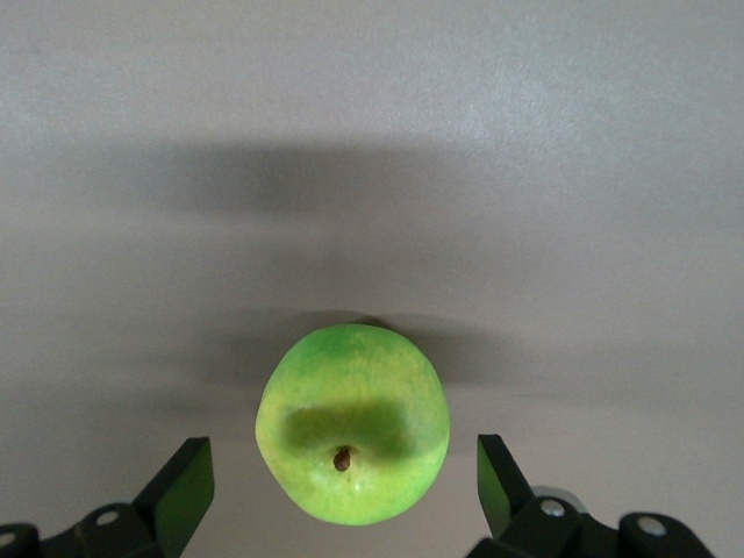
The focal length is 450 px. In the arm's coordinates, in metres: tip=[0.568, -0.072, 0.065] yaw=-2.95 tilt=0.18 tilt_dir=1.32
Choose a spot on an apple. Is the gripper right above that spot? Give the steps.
Apple: pixel (351, 426)
Going straight down, the gripper lands at: (346, 439)
Offset right in the image ~ 0.002 m
Offset up in the image ~ 0.006 m
Image right, in the arm's axes = (cos(yaw), sin(yaw)) = (cos(-2.95), sin(-2.95)) = (-0.982, -0.190)
Image up, in the arm's axes = (-sin(yaw), cos(yaw)) = (0.190, -0.982)
Move = offset right * image right + offset up * image up = 0.002 * (-0.982, -0.190) + 0.006 * (0.190, -0.982) = (-0.001, -0.006) m
New position = tip + move = (0.568, -0.072) + (-0.001, -0.006) = (0.567, -0.078) m
Distance to move = sqrt((-0.001)**2 + (-0.006)**2) = 0.006 m
Lined up (within 0.02 m)? 0.006 < 0.02, so yes
